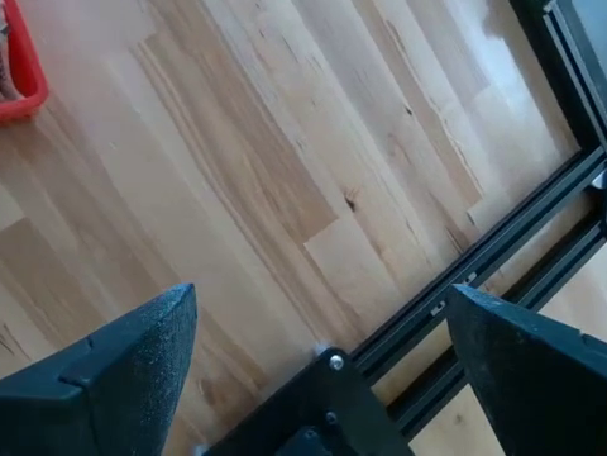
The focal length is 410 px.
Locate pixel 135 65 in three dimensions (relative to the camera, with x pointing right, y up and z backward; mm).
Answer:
(-105, 102, -252)

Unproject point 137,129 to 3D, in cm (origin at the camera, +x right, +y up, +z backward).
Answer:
(-10.4, 6.1, -25.3)

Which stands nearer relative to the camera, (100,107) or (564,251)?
(100,107)

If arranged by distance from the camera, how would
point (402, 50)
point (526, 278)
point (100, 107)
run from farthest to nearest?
point (526, 278), point (402, 50), point (100, 107)

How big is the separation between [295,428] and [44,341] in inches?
6.34

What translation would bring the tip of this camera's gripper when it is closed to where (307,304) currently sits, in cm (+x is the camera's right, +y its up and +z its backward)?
(-0.4, -3.5, -18.3)

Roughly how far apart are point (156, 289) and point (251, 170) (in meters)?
0.099

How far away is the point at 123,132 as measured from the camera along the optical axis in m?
0.250

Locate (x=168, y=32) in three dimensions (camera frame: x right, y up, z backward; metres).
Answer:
(-0.086, 0.125, -0.259)

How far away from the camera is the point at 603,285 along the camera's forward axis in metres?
0.395

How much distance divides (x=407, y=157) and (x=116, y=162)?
0.686 feet

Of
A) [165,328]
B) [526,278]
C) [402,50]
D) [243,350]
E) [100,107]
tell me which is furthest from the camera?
[526,278]

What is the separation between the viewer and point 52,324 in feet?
0.773

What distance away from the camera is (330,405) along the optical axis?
10.61 inches

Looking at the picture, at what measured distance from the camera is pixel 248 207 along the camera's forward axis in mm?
277

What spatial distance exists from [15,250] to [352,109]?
23.7 centimetres

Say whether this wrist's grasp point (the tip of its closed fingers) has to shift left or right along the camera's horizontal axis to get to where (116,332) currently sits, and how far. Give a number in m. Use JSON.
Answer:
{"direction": "left", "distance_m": 0.042}

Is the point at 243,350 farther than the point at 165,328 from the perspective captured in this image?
Yes

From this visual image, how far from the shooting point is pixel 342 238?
0.302 meters

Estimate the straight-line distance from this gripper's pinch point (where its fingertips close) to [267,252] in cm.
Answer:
17.5

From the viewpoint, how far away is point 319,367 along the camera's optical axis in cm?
26.8

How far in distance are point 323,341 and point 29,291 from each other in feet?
0.623

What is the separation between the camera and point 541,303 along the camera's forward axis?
1.129 feet

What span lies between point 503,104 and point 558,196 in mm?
91

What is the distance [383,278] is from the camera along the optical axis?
31.3 centimetres

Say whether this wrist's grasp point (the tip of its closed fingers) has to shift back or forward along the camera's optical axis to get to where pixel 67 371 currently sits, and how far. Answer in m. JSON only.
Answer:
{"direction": "back", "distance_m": 0.049}

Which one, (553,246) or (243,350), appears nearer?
(243,350)
